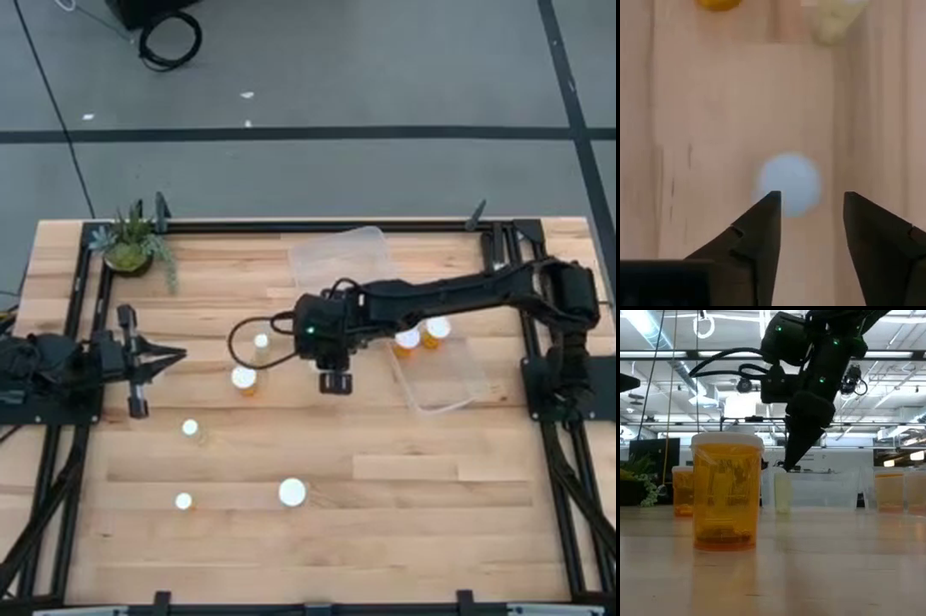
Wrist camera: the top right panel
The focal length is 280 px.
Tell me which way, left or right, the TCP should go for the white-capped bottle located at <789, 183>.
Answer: left
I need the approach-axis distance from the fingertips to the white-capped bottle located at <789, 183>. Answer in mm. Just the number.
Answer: 63
